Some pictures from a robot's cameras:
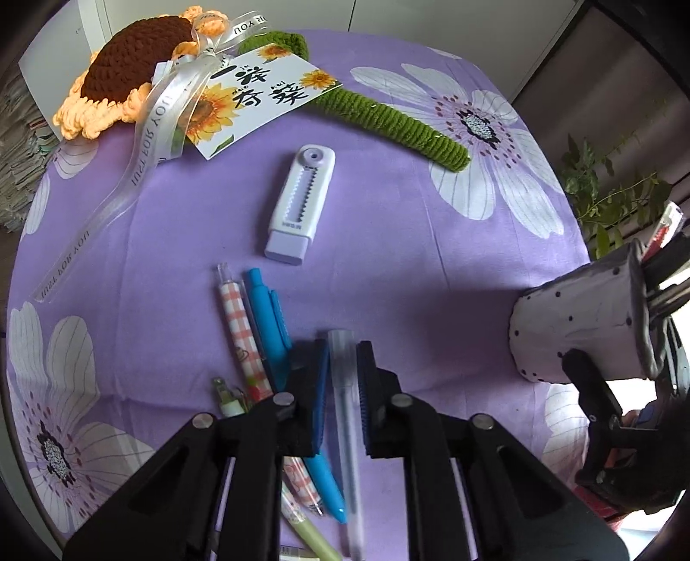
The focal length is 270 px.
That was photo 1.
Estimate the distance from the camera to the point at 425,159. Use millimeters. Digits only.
182
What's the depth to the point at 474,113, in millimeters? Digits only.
222
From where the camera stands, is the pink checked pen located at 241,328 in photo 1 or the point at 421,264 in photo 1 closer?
pink checked pen located at 241,328 in photo 1
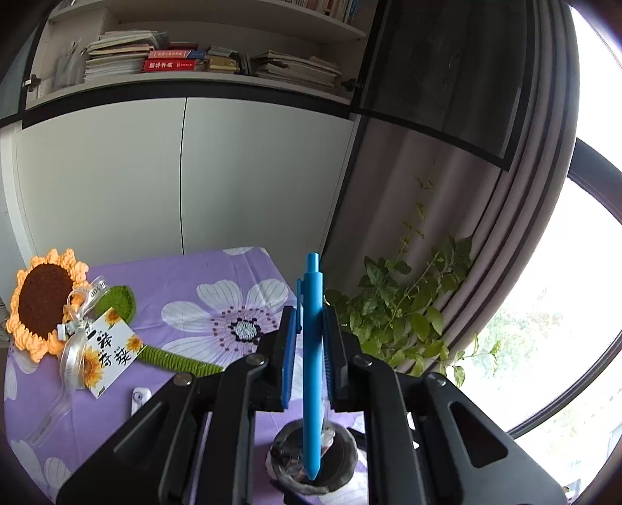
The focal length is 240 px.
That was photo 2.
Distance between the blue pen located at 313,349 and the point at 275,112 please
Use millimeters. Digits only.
630
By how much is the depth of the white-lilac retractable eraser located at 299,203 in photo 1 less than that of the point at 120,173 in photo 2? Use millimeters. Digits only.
287
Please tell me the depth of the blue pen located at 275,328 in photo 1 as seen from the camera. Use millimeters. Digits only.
122
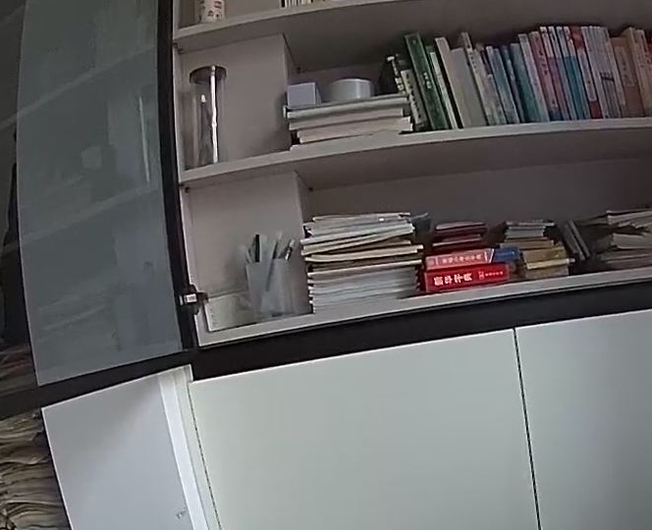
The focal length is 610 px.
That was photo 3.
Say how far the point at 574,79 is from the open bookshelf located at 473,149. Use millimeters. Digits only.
263
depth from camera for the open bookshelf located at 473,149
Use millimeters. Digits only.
1051
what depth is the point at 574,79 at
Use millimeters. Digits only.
1072
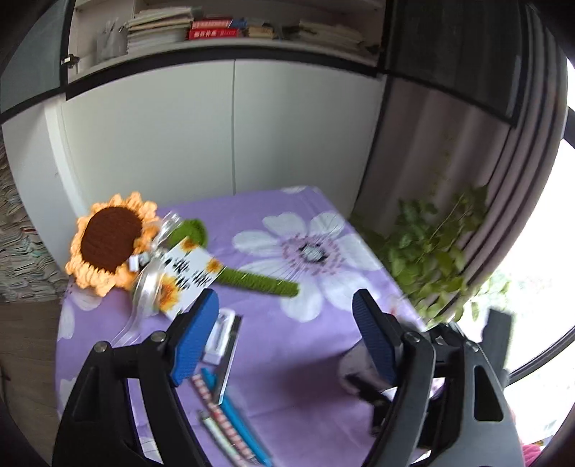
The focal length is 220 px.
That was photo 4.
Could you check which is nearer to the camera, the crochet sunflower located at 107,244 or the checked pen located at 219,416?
checked pen
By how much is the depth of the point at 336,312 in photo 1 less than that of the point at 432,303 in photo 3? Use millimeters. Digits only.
794
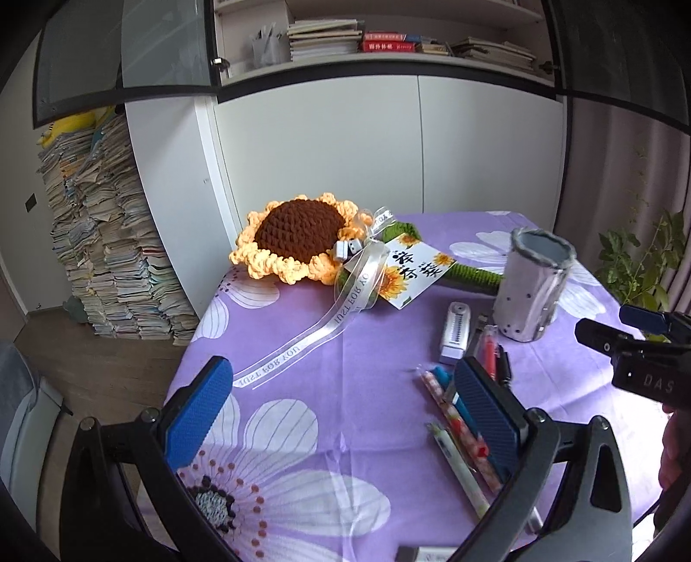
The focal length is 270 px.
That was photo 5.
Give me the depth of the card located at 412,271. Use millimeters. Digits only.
306
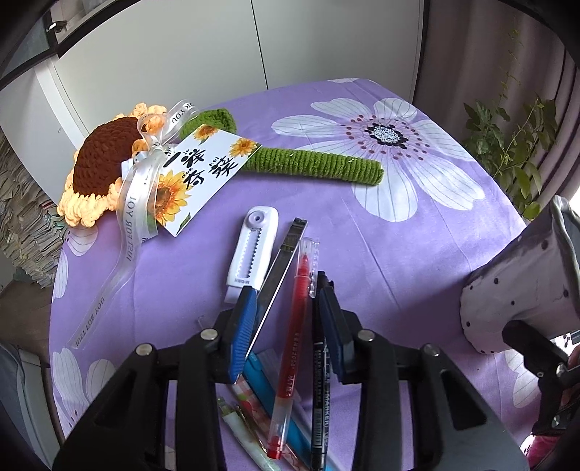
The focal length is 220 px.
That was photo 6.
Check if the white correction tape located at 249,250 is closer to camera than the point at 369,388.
No.
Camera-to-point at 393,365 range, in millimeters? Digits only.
59
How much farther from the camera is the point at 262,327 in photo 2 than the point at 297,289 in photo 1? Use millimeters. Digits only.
221
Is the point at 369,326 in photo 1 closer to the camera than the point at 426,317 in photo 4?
Yes.
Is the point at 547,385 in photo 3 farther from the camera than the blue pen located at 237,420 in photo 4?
Yes.
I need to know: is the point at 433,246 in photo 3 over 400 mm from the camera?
Yes.
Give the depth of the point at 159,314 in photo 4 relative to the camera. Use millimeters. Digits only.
261
